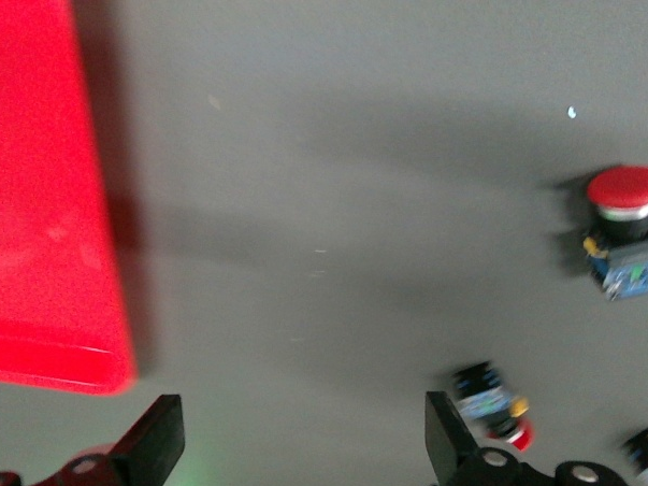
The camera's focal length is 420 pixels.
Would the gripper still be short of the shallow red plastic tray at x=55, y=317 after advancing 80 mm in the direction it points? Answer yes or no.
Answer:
Yes
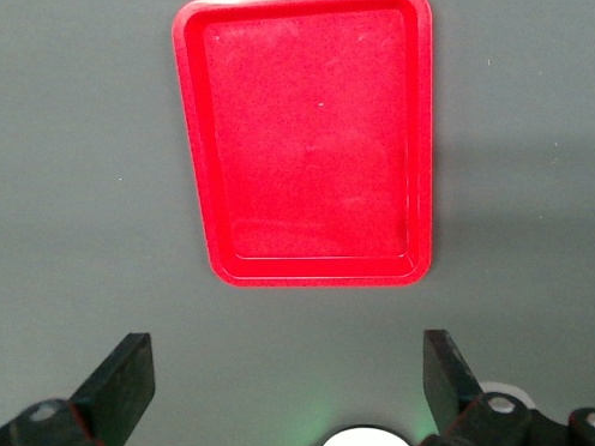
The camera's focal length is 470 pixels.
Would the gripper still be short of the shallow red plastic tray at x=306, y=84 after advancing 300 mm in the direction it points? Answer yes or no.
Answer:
Yes
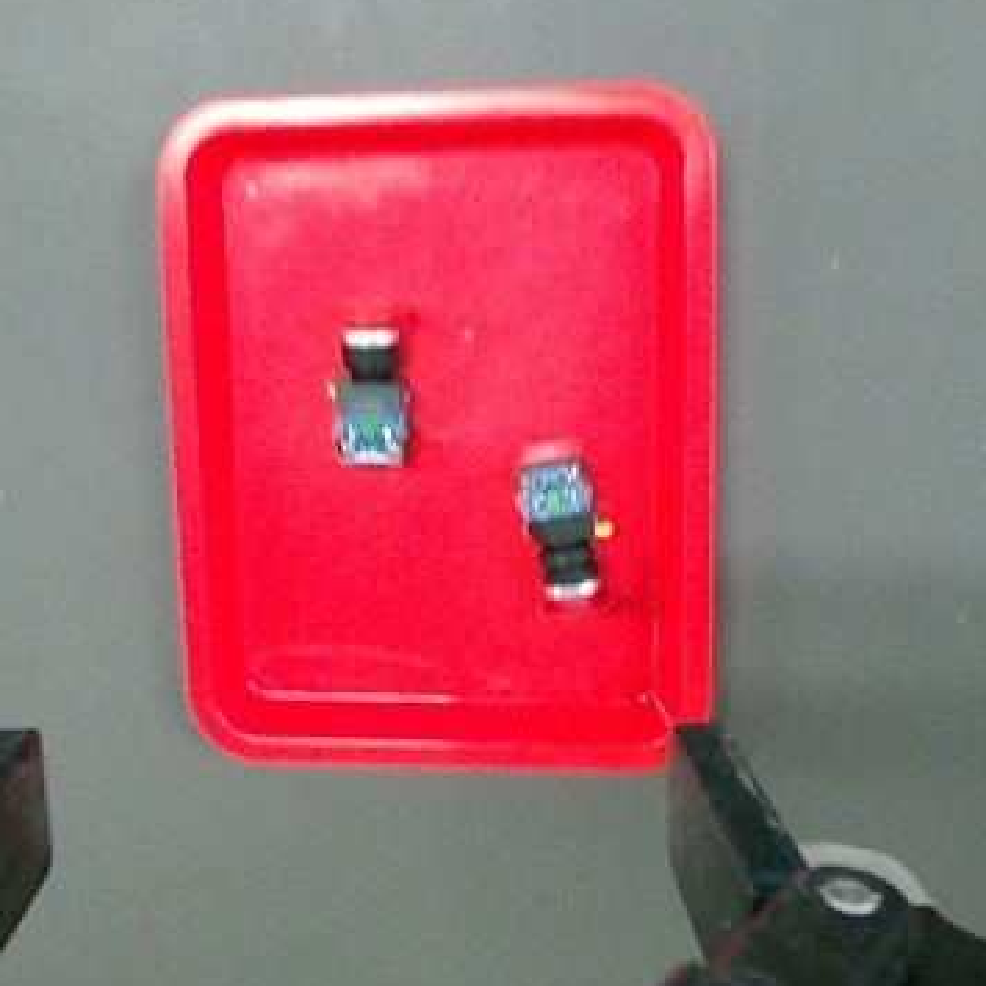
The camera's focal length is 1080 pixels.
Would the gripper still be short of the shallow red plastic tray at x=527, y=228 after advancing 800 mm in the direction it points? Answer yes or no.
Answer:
No
